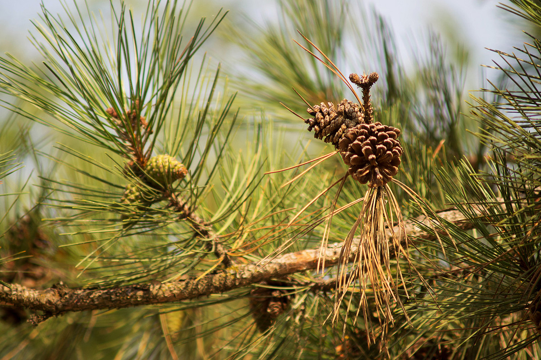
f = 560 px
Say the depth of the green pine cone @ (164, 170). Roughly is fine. 0.53 m.
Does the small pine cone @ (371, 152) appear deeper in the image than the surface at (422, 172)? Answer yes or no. No.
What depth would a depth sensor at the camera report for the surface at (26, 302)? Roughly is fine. 0.52 m.
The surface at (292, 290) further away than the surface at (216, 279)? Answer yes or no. Yes.
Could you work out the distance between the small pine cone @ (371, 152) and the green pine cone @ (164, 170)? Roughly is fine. 0.20 m.
